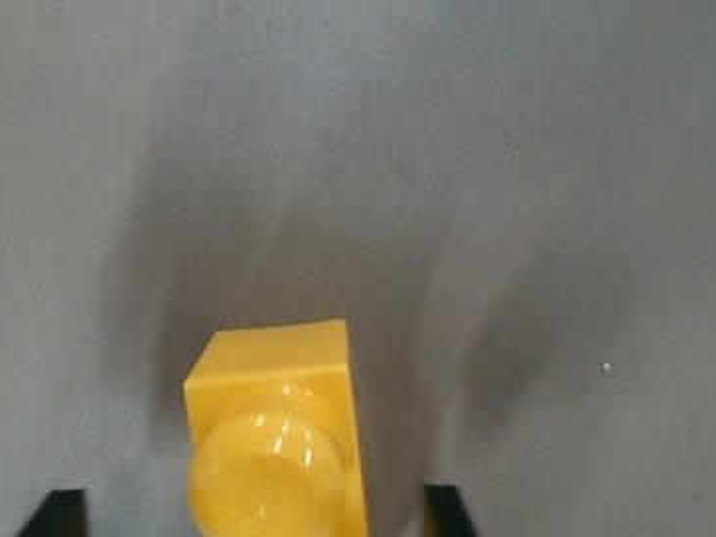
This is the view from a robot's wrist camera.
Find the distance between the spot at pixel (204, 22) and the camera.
The depth is 6.4 in.
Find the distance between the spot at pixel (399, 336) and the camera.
The depth is 6.9 in.
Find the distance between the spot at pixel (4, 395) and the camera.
The depth is 6.8 in.
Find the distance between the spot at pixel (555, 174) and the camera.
The depth is 6.7 in.
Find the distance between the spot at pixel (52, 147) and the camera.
The depth is 6.5 in.
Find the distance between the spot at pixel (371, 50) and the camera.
The depth is 6.5 in.
